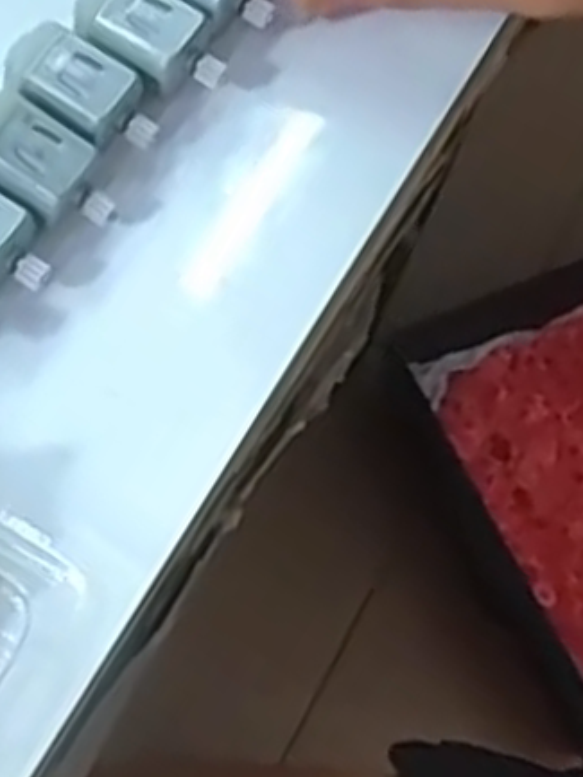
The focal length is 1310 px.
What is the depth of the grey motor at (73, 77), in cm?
27.4
